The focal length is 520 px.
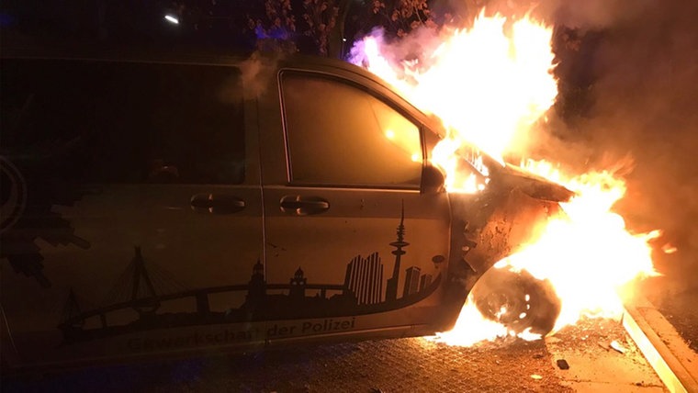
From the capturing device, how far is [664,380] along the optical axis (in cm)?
365

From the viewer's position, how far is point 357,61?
675cm

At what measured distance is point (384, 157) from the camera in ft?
10.6

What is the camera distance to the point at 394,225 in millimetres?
3164

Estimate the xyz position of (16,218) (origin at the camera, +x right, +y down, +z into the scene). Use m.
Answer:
(-1.68, 0.11, 2.62)

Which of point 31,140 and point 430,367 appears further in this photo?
point 430,367

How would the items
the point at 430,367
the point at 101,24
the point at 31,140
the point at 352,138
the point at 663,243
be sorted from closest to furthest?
the point at 31,140
the point at 352,138
the point at 430,367
the point at 663,243
the point at 101,24

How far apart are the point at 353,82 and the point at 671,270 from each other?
4.86 metres

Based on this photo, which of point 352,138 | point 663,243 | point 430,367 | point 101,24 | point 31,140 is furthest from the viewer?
point 101,24

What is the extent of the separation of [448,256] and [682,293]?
3.44 metres

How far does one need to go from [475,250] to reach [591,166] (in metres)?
3.37

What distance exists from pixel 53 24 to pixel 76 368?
24.1 ft

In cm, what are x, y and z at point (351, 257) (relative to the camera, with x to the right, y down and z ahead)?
(1, 36, 310)

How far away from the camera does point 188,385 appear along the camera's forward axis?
3406mm

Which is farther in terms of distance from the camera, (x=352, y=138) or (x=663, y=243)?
(x=663, y=243)

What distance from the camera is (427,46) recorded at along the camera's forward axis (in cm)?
614

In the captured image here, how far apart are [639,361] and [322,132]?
2.98m

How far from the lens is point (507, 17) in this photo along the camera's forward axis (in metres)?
5.16

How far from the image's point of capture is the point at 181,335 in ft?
9.64

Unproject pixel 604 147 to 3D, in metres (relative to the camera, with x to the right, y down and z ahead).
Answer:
(4.67, -0.90, 9.48)

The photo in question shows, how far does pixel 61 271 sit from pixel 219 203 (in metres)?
0.86

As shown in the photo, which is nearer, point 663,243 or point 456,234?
point 456,234

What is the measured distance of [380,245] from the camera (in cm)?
315
